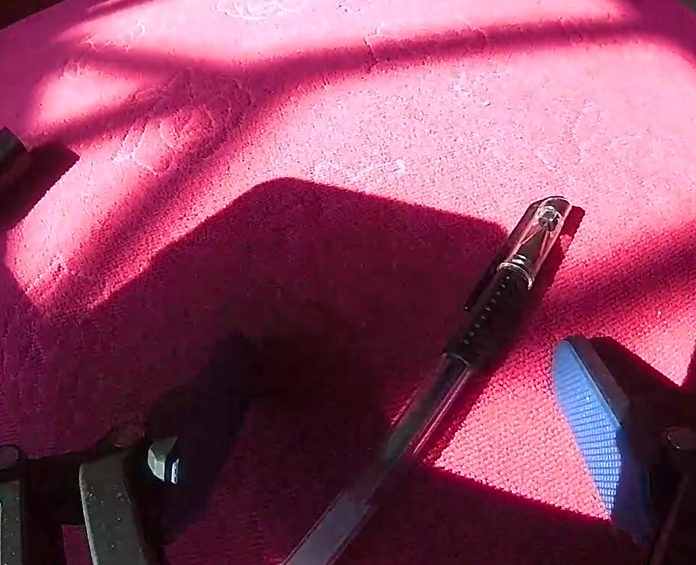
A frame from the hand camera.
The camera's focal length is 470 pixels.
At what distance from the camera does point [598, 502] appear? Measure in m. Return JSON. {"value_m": 0.097}
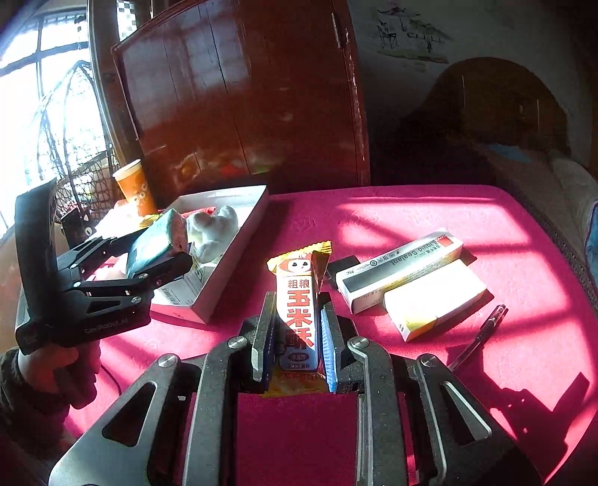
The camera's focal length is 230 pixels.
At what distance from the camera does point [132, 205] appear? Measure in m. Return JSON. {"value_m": 0.482}
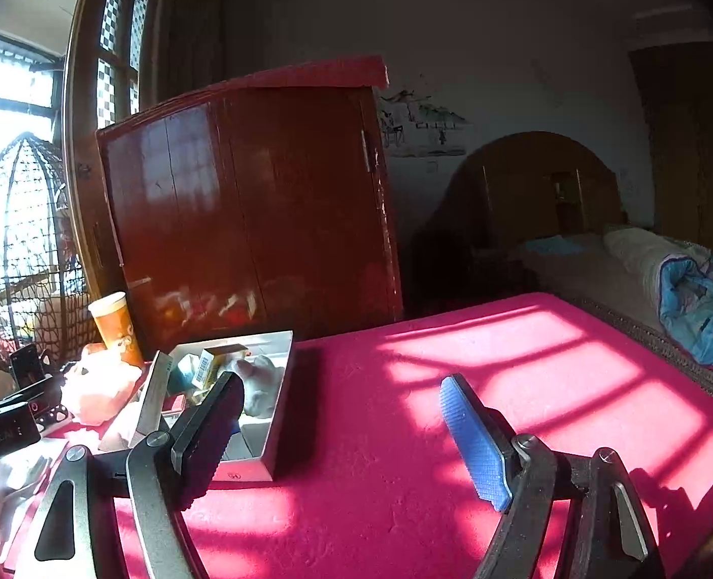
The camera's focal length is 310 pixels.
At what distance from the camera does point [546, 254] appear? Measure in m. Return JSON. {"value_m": 1.559}
